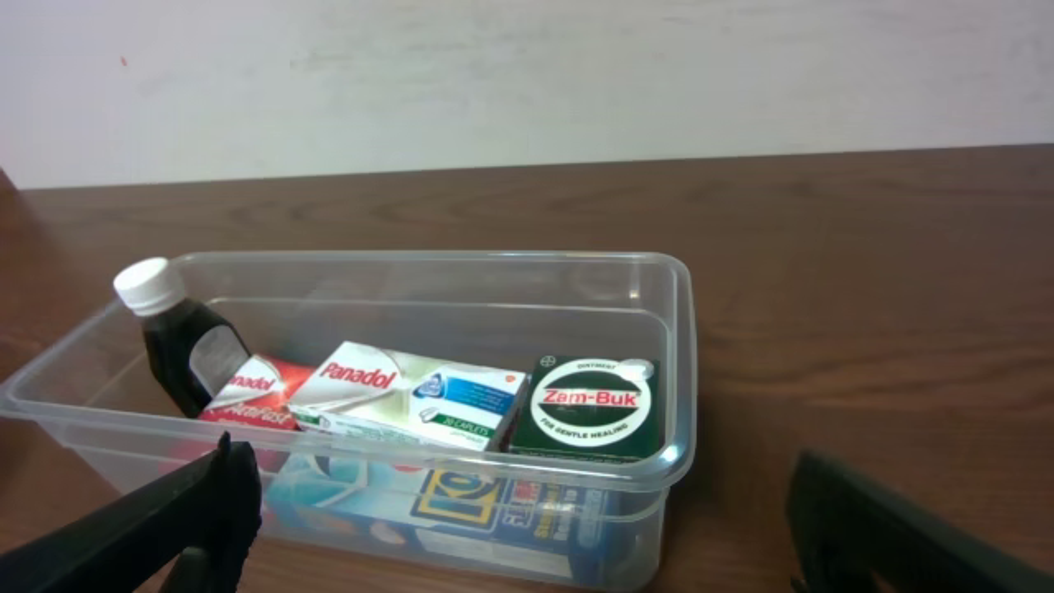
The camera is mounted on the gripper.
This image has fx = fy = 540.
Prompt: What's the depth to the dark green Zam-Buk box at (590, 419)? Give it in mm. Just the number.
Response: 240

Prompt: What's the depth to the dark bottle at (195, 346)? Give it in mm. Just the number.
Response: 313

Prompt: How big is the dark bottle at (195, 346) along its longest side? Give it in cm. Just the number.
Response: 8.5

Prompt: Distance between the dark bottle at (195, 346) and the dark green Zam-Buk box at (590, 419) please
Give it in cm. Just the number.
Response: 23.6

